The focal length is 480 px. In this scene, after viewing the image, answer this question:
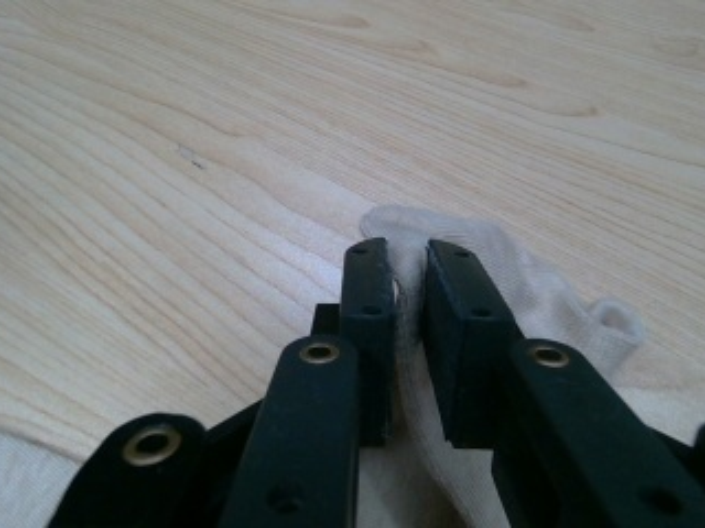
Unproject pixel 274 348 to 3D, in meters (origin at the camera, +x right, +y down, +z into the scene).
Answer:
(-0.024, 0.026, 0.150)

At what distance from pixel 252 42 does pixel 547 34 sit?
0.474 ft

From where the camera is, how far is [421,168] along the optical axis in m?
0.187

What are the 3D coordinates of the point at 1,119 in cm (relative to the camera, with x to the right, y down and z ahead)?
(-15.1, -6.2, 20.9)

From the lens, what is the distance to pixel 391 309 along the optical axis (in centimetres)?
8.2

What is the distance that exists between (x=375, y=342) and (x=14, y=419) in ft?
0.405

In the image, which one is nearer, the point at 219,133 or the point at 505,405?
the point at 505,405

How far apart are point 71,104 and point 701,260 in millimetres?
260

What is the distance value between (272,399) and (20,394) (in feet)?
0.402

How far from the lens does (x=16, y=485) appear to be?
0.132 metres

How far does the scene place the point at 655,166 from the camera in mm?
185

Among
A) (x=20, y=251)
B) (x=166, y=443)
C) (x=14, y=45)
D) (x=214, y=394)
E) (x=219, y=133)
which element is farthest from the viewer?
(x=14, y=45)

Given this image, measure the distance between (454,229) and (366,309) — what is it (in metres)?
0.092

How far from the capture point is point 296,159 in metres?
0.192

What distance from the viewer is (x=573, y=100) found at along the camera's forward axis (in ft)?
0.677

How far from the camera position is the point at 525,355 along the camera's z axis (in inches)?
2.84

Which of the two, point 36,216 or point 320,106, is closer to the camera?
point 36,216

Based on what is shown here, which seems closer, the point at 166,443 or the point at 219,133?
the point at 166,443

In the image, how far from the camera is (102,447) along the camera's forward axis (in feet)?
0.195

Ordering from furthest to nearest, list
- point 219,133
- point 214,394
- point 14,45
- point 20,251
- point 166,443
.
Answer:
point 14,45, point 219,133, point 20,251, point 214,394, point 166,443

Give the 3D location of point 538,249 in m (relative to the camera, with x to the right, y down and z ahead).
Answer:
(0.065, -0.005, 0.166)

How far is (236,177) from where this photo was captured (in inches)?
7.39

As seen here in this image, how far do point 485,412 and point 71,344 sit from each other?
13.3 centimetres
